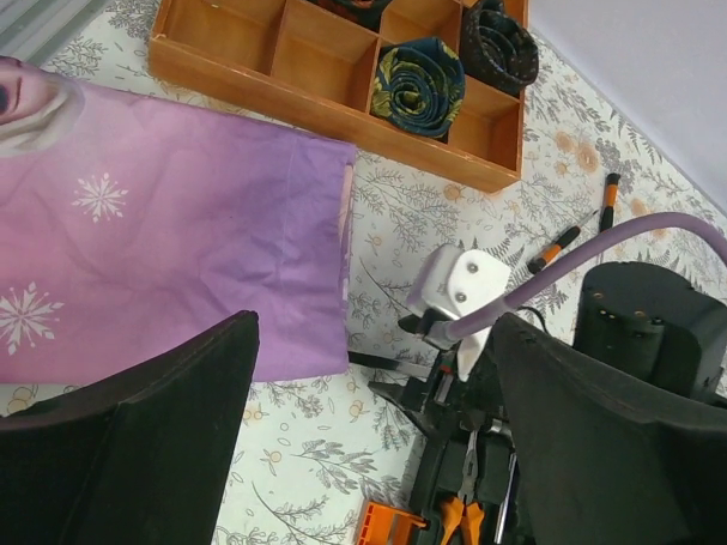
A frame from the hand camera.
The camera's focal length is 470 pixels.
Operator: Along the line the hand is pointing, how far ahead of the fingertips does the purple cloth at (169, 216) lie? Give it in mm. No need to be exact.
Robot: 162 mm.
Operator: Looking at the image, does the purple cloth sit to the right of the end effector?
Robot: No
